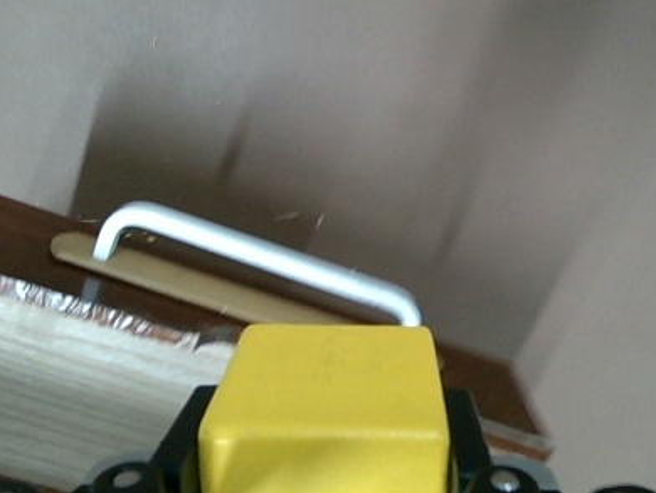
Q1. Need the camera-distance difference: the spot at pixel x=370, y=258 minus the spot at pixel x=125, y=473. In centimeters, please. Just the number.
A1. 36.8

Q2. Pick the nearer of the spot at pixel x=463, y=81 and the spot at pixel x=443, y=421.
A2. spot at pixel x=443, y=421

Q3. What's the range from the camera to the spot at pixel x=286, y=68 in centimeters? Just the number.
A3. 43.6

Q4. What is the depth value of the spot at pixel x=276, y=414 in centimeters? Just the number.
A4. 14.3

